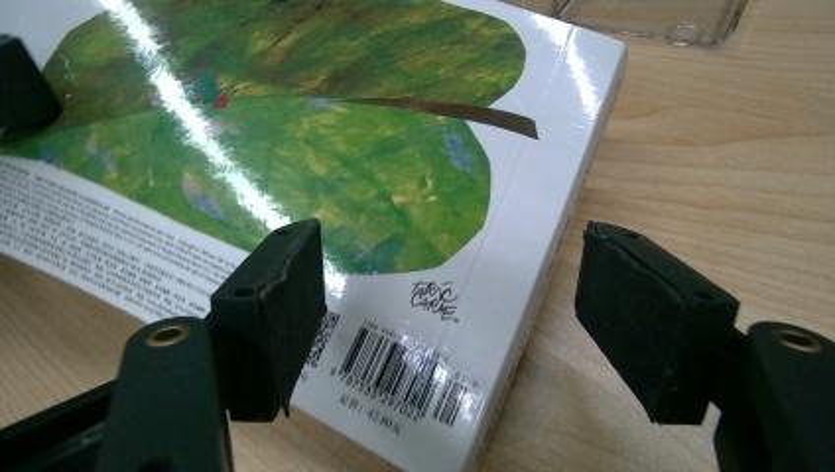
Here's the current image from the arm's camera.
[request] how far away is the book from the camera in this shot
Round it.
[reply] 12 centimeters
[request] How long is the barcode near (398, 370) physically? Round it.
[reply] 3 centimeters
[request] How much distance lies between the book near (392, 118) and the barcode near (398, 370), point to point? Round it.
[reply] 7 centimeters
